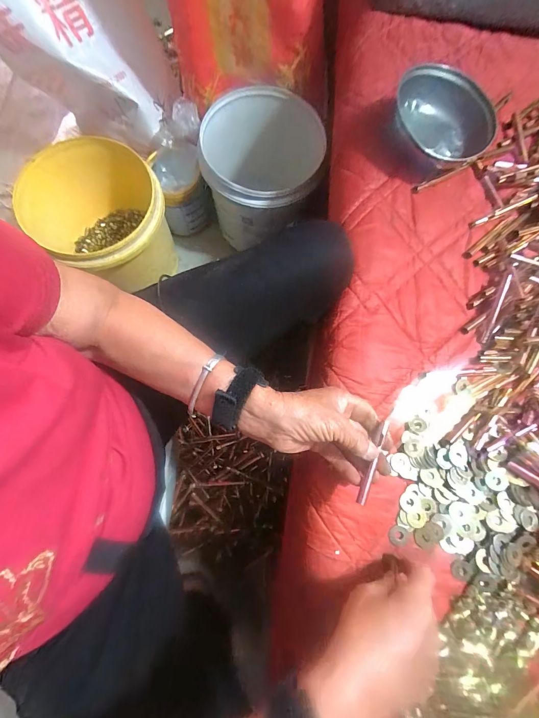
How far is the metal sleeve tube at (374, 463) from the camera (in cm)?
32.1
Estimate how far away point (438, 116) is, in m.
0.386
